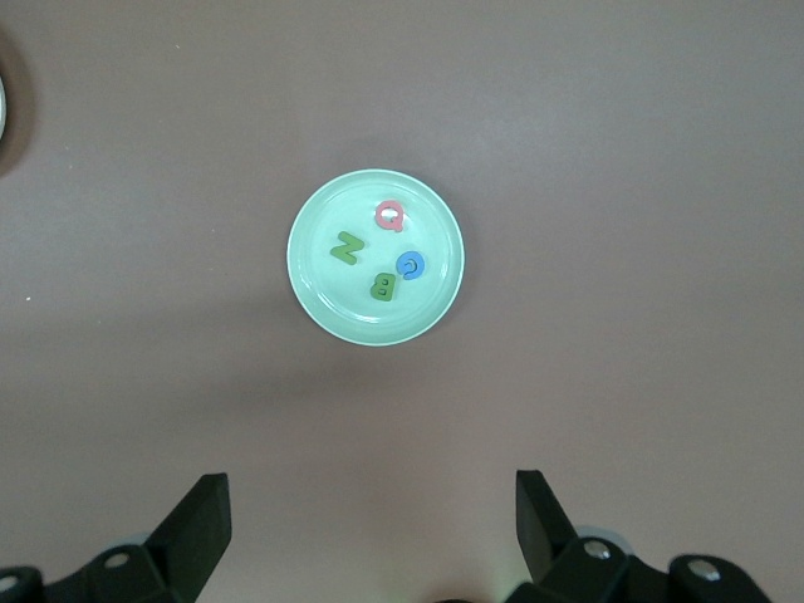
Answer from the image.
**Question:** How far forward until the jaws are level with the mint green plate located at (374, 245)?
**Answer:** 0.410 m

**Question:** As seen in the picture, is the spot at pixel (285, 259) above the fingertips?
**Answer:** yes

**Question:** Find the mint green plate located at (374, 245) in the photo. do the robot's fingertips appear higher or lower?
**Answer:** lower

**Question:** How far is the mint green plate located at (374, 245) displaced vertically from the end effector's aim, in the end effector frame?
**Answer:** 0.080 m up

